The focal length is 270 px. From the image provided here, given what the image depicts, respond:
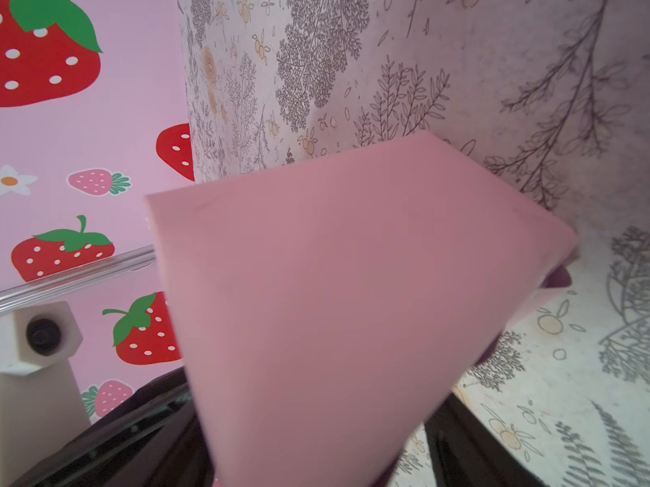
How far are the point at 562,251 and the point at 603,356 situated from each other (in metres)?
0.047

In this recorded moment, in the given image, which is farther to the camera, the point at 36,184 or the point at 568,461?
the point at 36,184

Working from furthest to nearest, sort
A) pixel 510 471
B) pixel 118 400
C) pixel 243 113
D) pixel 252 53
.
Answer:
1. pixel 118 400
2. pixel 243 113
3. pixel 252 53
4. pixel 510 471

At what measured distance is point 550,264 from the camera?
102 millimetres

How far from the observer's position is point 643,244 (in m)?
0.092

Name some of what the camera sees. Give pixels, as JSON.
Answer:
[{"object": "paper", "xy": [341, 274]}]

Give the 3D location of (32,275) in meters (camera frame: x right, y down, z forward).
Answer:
(-0.653, 0.066, 0.613)

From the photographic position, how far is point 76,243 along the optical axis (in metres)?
0.615

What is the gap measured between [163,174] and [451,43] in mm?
642

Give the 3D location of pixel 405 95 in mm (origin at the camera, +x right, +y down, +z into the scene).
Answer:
(43, -74, 144)

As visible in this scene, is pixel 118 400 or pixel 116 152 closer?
pixel 116 152

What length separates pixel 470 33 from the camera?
0.112 m

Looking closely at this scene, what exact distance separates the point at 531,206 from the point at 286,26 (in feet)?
0.663

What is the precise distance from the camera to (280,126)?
25.5cm

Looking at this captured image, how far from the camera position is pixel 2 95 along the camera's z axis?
0.373 metres

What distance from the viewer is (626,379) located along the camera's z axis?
10.8cm

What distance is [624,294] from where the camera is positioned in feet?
0.330

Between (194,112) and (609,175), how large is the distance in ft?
1.700
